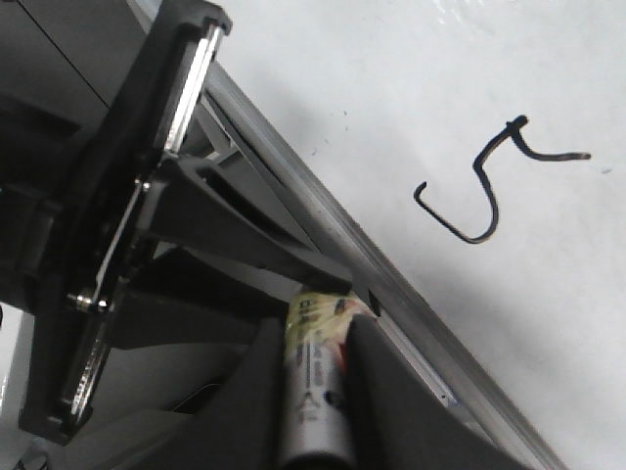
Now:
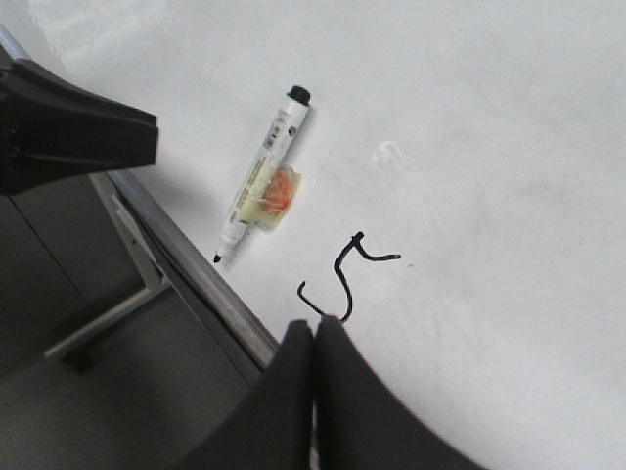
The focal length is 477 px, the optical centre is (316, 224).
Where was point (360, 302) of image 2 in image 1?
[511, 216]
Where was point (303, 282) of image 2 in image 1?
[423, 183]
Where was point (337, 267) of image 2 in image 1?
[479, 166]
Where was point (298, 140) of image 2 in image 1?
out of view
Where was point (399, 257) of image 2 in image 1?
[588, 157]
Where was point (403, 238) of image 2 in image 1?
[599, 128]
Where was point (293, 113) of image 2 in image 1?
out of view
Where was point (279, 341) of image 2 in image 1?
[384, 255]
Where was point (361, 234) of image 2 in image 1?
[524, 119]
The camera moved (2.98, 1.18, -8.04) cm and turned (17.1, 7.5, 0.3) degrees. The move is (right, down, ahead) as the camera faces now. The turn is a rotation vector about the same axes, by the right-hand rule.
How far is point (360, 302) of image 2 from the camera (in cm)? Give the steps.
Same point in image 1: (511, 216)
Lens distortion: small
Without the rotation = (511, 216) rotated by (-17.1, -7.5, -0.3) degrees = (447, 358)
Disparity in x = 447 - 360 = 87 px
Pixels from centre = 447 - 316 = 131 px
Depth = (focal length · move right - pixels from centre · move ahead) / disparity = (477 · 2.98 - 131 · (-8.04)) / 87 = (1421.46 - (-1053.24)) / 87 = 2474.7 / 87 = 28.4 cm
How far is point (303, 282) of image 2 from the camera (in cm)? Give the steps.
Same point in image 1: (423, 183)
Lens distortion: small
Without the rotation = (423, 183) rotated by (-17.1, -7.5, -0.3) degrees = (360, 326)
Disparity in x = 360 - 303 = 57 px
Pixels from centre = 360 - 316 = 44 px
Depth = (focal length · move right - pixels from centre · move ahead) / disparity = (477 · 2.98 - 44 · (-8.04)) / 57 = (1421.46 - (-353.76)) / 57 = 1775.22 / 57 = 31.1 cm
